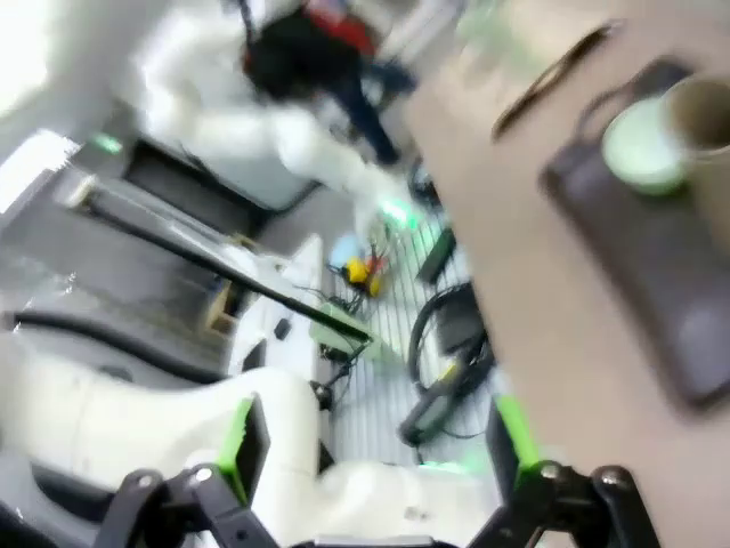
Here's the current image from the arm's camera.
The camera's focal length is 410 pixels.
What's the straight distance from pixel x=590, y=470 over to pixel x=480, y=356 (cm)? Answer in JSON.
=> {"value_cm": 36.2}
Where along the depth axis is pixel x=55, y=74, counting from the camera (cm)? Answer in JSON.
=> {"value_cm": 210.8}
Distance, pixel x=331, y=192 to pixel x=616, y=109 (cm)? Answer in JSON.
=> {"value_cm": 362.4}
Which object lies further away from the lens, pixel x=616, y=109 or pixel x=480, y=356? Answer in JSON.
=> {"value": "pixel x=480, y=356"}
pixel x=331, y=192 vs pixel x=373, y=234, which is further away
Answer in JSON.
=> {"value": "pixel x=331, y=192"}
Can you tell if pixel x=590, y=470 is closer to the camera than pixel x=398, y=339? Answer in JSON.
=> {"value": true}
